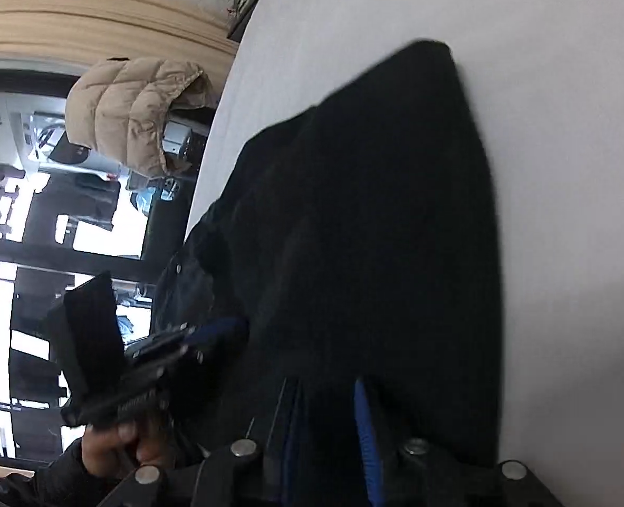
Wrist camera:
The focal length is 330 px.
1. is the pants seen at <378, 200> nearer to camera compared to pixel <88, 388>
Yes
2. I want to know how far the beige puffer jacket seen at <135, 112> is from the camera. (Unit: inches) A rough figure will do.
44 in
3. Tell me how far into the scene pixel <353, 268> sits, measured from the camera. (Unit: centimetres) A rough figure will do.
15 cm
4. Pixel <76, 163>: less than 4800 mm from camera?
Yes
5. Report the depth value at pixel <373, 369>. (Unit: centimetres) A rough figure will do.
13 cm
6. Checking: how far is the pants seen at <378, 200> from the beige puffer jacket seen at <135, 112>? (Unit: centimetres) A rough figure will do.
136 cm
